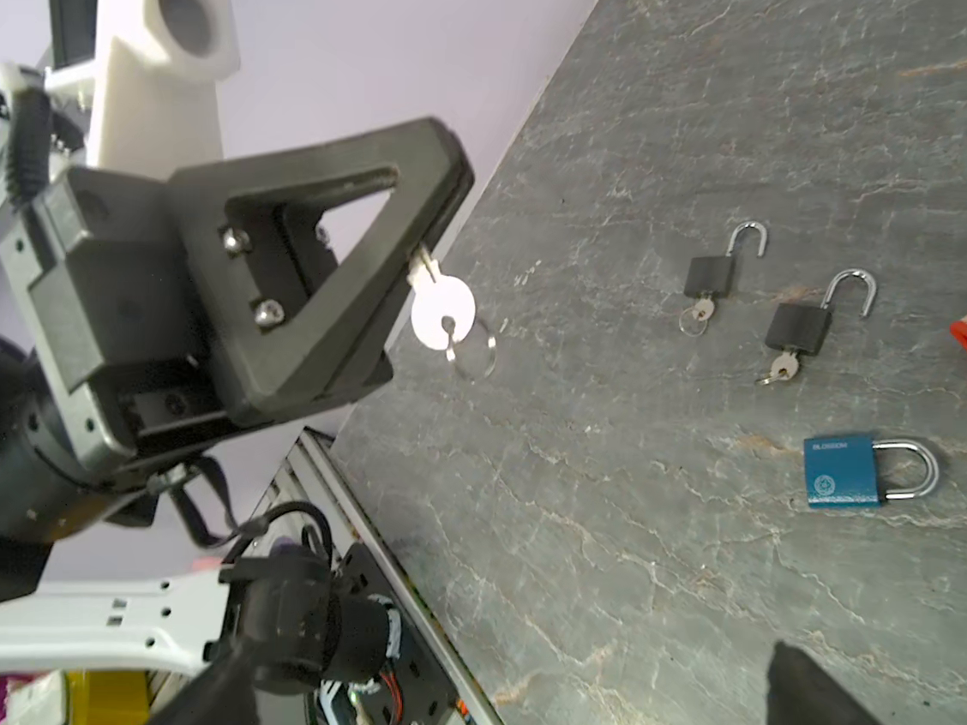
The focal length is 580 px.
Lateral avoidance of the key seen at <442, 312>: which direction should the gripper move?

Right.

The blue padlock seen at <854, 470> is staying where it is; to get the key seen at <442, 312> there, must it go farther from the camera or closer to it?

Farther.

Looking at the picture, is the blue padlock seen at <854, 470> down or up from the key seen at <442, 312>? Just say which.

Down.

Toward which side of the photo does the blue padlock seen at <854, 470> have to be moved to sit in line with the gripper?

Left.

